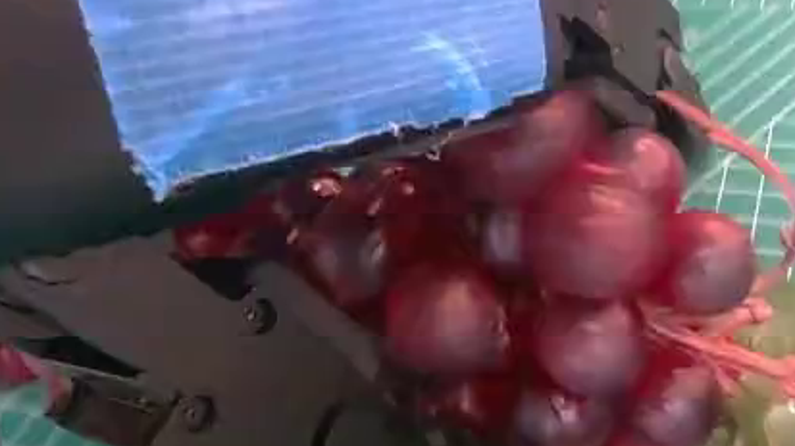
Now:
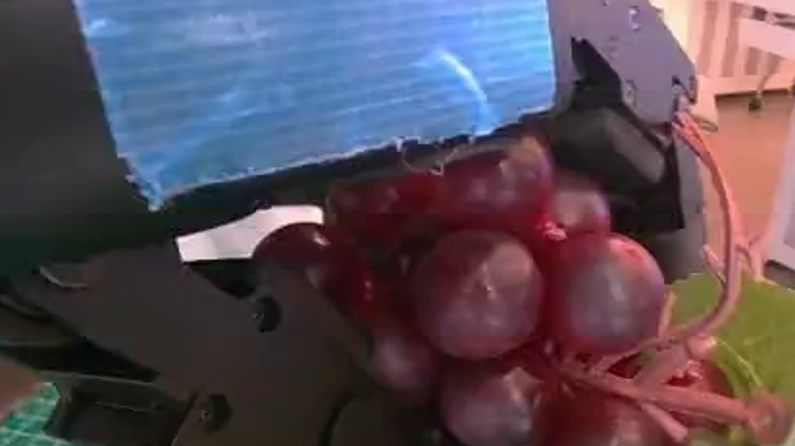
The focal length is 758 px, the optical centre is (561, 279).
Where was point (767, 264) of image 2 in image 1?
out of view
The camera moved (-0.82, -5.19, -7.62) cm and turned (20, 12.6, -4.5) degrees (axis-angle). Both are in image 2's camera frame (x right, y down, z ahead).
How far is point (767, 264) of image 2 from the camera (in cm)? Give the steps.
In image 1: out of view, so can't triangulate
Estimated depth ≈ 228.5 cm
